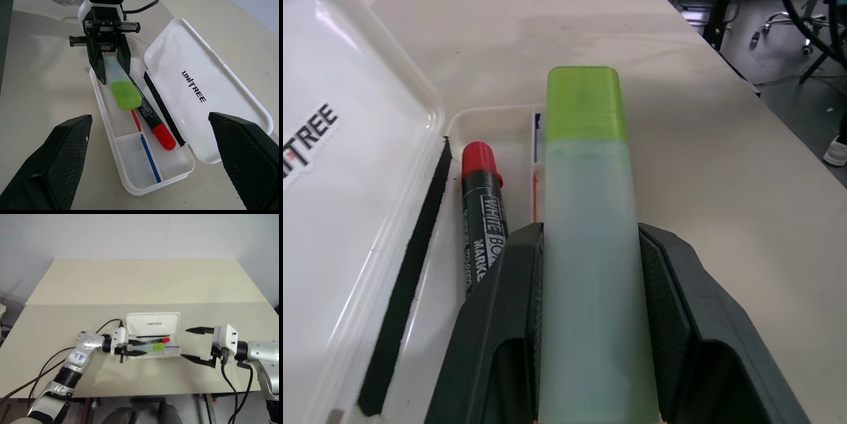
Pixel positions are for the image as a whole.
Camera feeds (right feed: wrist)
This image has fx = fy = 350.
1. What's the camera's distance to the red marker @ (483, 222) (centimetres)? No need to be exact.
Roughly 14 cm
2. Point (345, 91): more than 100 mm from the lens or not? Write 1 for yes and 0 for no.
1
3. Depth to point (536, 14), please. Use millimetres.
Roughly 389 mm
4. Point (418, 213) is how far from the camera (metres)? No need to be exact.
Roughly 0.15 m
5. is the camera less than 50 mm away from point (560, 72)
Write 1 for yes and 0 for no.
0
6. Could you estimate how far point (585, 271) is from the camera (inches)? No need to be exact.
Roughly 3 in
